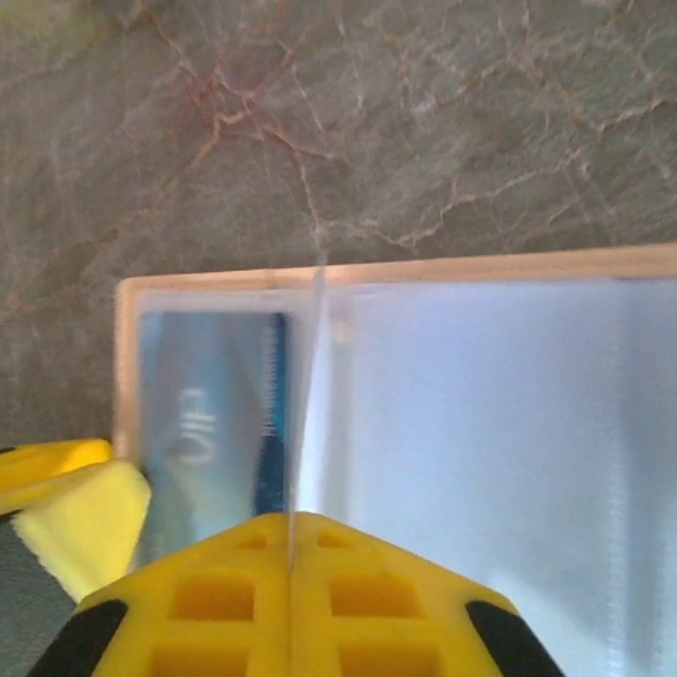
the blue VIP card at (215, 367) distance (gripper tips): 73 mm
